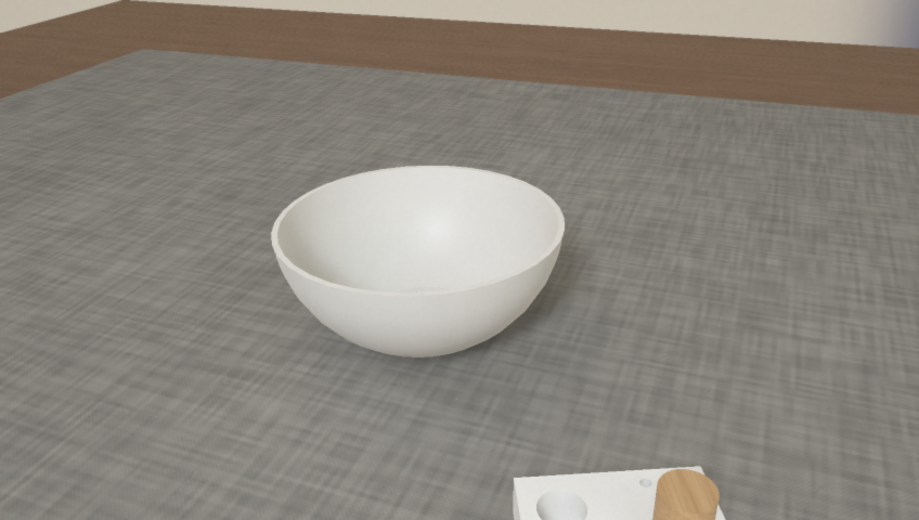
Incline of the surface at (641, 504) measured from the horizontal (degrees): 0
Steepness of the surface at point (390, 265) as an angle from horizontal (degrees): 41
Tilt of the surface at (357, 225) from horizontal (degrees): 62
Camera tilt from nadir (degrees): 61
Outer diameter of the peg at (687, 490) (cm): 2
